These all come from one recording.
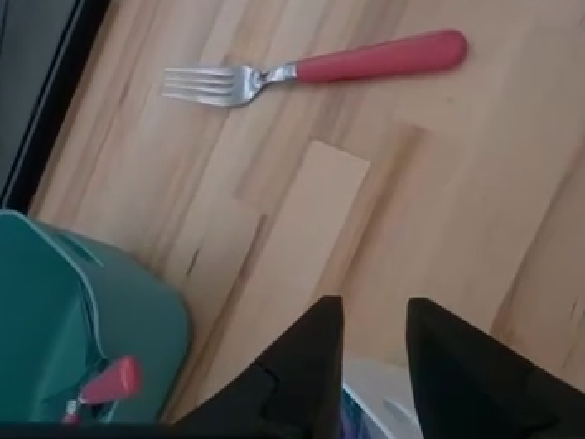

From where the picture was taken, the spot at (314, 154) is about 12.1 in away.
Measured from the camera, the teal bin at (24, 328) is 15.4 in away.
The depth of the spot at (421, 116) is 10.7 in.
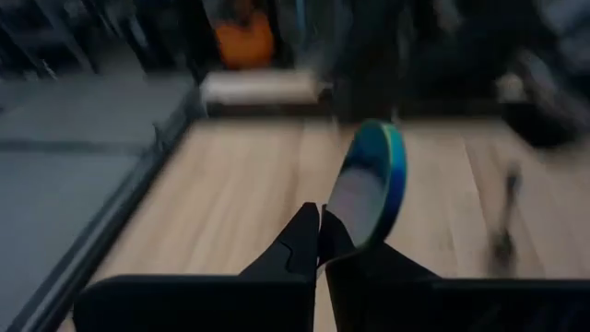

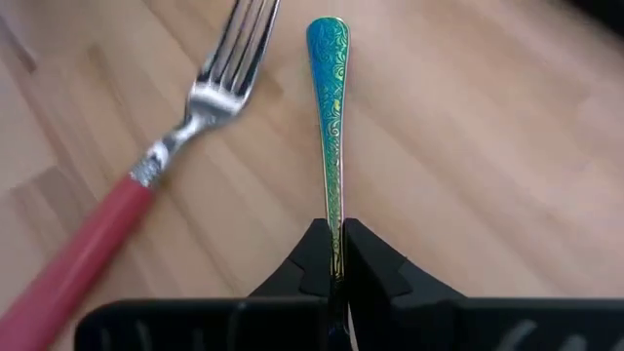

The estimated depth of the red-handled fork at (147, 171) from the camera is 5.0 in.
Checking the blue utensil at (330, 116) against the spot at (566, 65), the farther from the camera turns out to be the spot at (566, 65).
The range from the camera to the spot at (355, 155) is 5.4 in.
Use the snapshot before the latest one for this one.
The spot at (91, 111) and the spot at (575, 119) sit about 123.5 in from each other.
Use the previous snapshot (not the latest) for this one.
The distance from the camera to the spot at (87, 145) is 87.2 in.
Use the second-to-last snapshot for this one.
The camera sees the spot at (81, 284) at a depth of 16.1 in.
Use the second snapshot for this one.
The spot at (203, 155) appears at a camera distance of 22.8 in.
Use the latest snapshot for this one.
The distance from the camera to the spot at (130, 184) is 4.8 in.
